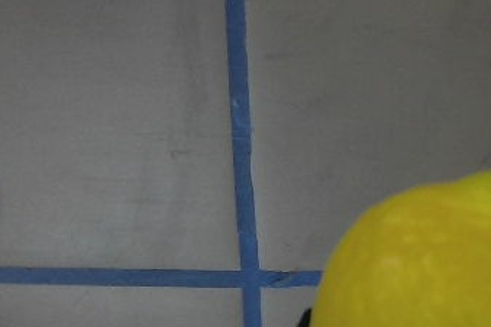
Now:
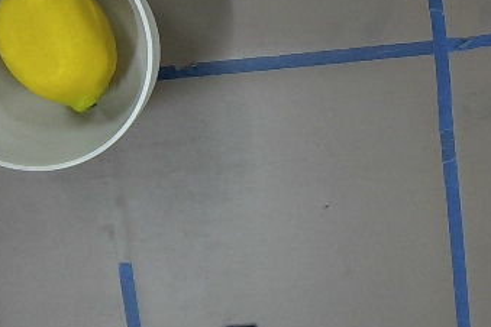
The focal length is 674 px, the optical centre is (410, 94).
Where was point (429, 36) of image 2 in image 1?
[236, 266]
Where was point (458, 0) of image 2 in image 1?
[277, 223]
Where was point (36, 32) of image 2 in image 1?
out of view
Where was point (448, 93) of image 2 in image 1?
out of view
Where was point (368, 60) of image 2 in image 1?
[155, 285]
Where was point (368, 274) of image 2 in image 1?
out of view
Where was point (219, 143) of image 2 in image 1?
out of view
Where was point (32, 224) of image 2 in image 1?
out of view
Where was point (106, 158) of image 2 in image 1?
out of view
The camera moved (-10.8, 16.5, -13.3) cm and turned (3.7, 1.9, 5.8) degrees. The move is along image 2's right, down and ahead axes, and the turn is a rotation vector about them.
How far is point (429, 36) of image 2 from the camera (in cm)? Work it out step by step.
Same point in image 1: (236, 266)
Lens distortion: small
Without the rotation = (236, 266) rotated by (-3.7, -1.9, -5.8) degrees = (229, 333)
Shift in y = 333 - 36 = 297 px
Pixels from centre = 333 - 94 = 239 px
Depth = (focal length * move down - pixels from centre * move ahead) / shift = (674 * 16.5 - 239 * (-13.3)) / 297 = (11121 - (-3178.7)) / 297 = 14299.7 / 297 = 48.1 cm
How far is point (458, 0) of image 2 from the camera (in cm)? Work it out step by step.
Same point in image 1: (277, 223)
Lens distortion: small
Without the rotation = (277, 223) rotated by (-3.7, -1.9, -5.8) degrees = (268, 284)
Shift in y = 284 - 0 = 284 px
Pixels from centre = 284 - 94 = 190 px
Depth = (focal length * move down - pixels from centre * move ahead) / shift = (674 * 16.5 - 190 * (-13.3)) / 284 = (11121 - (-2527)) / 284 = 13648 / 284 = 48.1 cm
